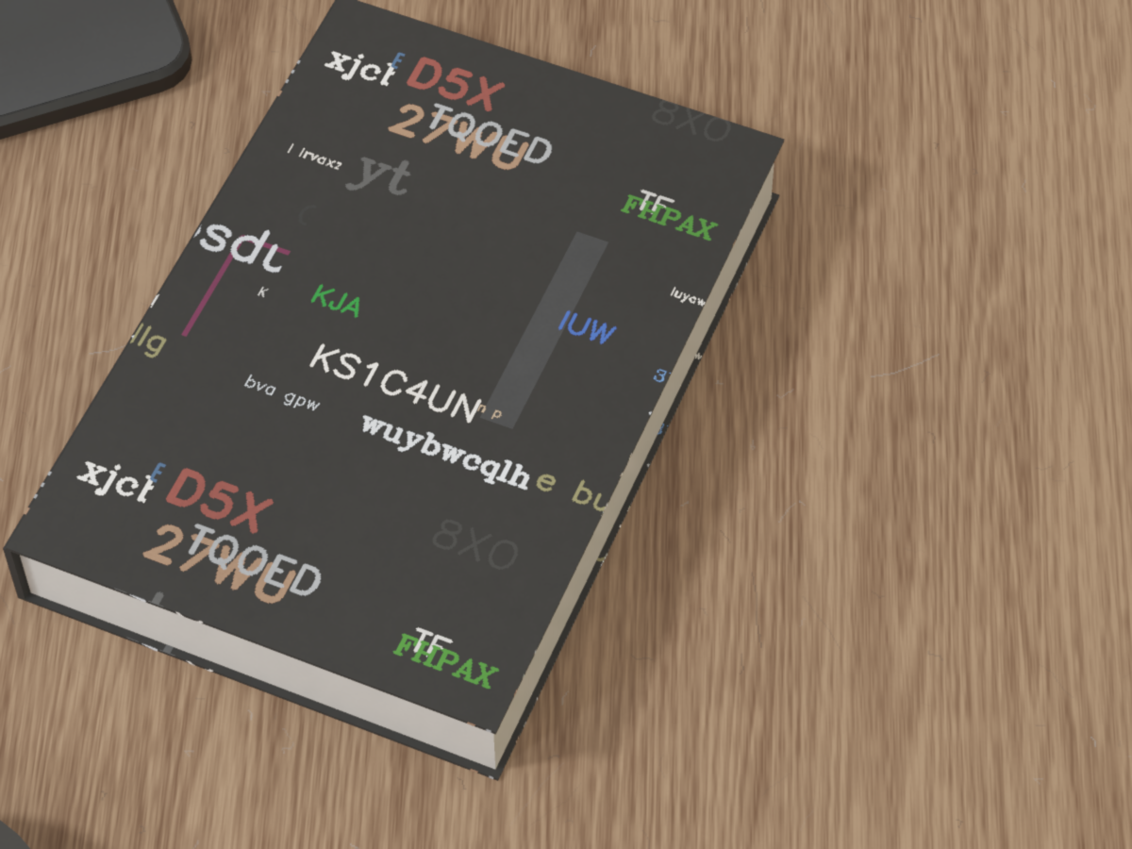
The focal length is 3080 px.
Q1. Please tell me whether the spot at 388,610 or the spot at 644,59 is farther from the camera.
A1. The spot at 644,59 is farther.

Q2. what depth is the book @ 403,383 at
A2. I'd say 71.3 centimeters.

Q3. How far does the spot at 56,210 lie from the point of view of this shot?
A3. I'd estimate 77.0 centimeters.

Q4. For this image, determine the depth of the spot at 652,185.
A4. Roughly 74.4 centimeters.

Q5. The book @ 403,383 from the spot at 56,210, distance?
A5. Close to 11.5 centimeters.

